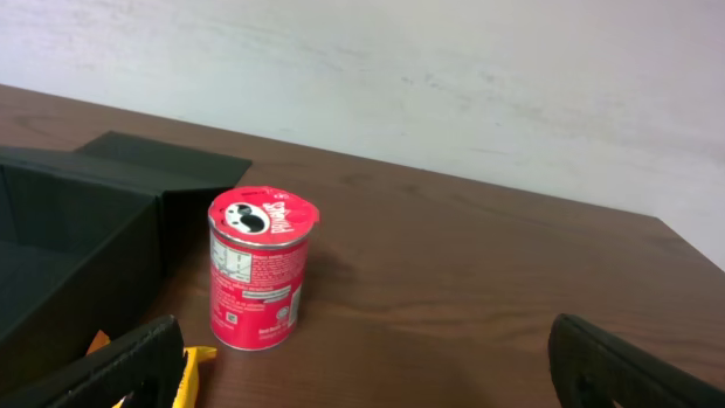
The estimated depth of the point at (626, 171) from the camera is 61.7 centimeters.
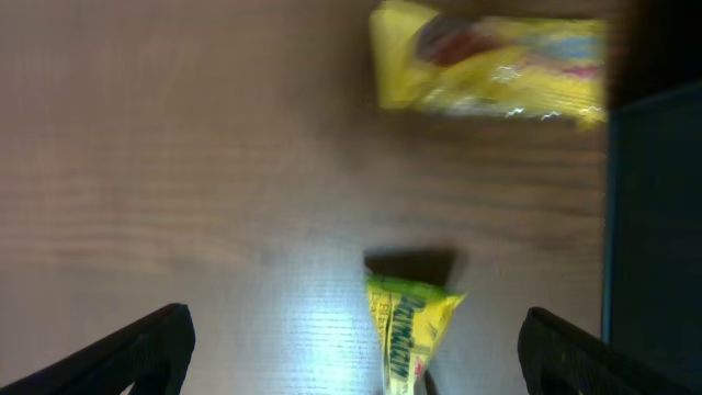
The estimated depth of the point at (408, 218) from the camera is 20.7 centimeters.
